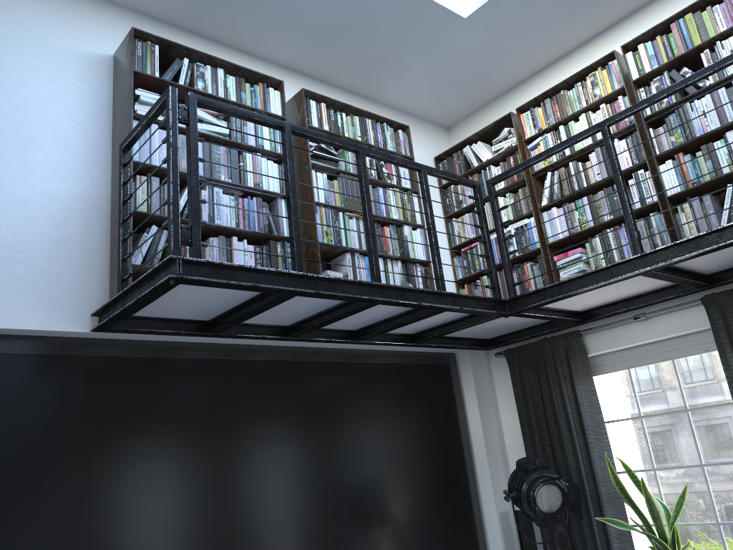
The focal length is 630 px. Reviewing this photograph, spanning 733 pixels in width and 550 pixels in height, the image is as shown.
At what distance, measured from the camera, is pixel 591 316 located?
4527 millimetres

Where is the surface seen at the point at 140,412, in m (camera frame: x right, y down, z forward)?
(-1.20, 0.86, 3.36)

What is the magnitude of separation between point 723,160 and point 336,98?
277cm

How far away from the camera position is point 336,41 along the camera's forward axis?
4557 mm

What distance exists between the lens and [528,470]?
389 centimetres

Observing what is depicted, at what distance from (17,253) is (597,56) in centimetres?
415

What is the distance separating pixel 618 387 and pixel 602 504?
80 cm

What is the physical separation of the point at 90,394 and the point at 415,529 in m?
2.34

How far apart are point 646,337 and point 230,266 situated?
2.94 meters

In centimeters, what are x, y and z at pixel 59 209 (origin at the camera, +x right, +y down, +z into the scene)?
(-161, -21, 332)

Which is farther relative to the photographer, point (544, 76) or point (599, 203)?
point (544, 76)

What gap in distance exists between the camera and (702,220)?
3828 mm

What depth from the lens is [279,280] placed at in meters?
2.94

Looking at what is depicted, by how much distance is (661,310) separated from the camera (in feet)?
13.5

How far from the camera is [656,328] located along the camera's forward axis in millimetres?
4220

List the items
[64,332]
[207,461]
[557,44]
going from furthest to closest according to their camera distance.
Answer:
[557,44]
[207,461]
[64,332]

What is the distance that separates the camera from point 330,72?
4.90 metres

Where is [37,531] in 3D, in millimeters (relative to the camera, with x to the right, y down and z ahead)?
(-1497, 1284, 2887)

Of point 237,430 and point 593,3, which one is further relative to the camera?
point 593,3

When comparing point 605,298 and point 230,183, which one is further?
point 605,298

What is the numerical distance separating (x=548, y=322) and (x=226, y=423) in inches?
98.4

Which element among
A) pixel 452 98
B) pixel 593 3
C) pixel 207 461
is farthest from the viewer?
pixel 452 98

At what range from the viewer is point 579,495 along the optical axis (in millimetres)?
3706
